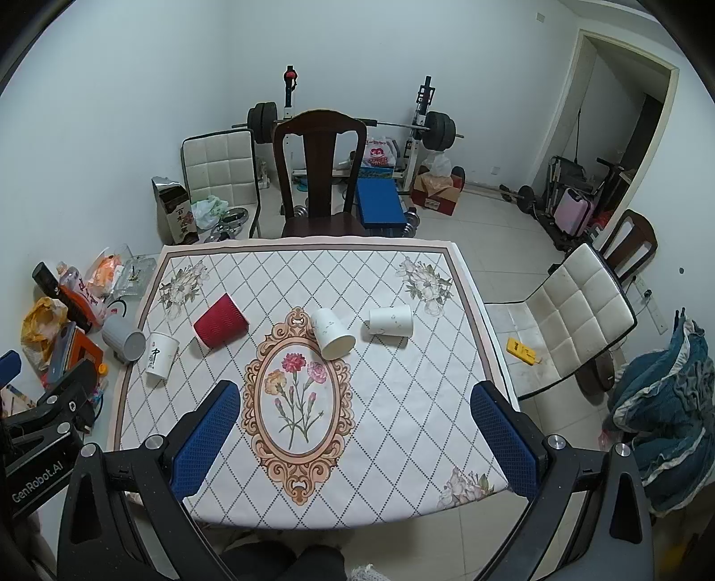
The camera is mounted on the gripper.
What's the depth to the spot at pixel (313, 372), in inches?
20.5 inches
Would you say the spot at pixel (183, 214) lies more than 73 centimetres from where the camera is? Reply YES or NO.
YES
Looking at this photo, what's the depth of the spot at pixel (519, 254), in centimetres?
197.3 centimetres
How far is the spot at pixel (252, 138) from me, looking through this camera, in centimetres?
109.3 centimetres
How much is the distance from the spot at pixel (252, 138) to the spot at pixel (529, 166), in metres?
2.712 metres
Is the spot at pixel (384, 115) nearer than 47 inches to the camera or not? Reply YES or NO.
NO
